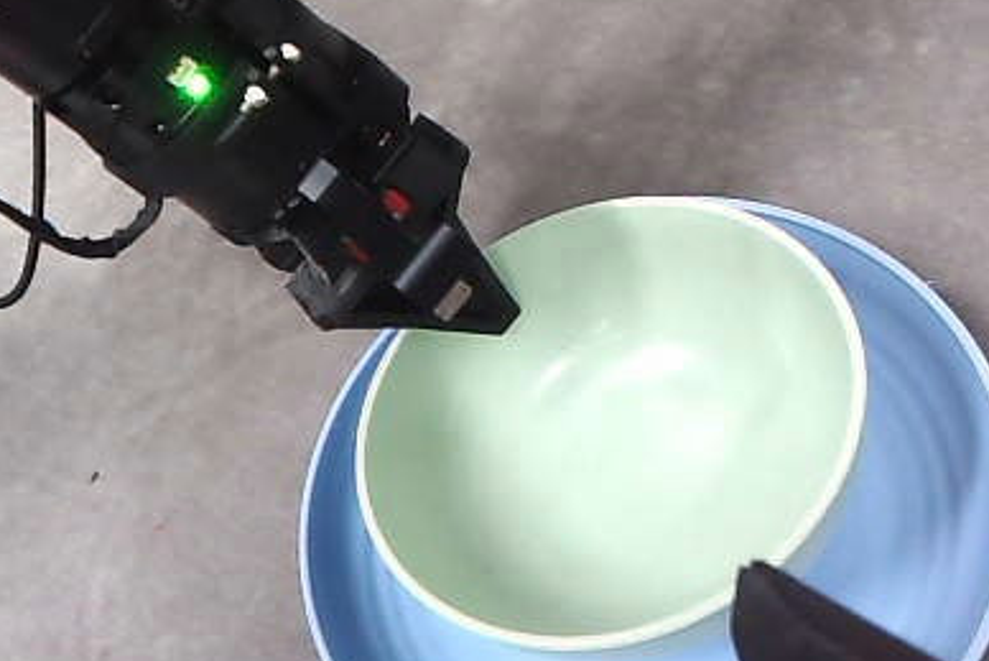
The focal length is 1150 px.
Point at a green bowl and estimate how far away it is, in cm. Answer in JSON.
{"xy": [574, 475], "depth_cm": 35.2}
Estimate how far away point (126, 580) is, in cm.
41.4
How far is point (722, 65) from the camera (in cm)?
43.2
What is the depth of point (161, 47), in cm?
27.3
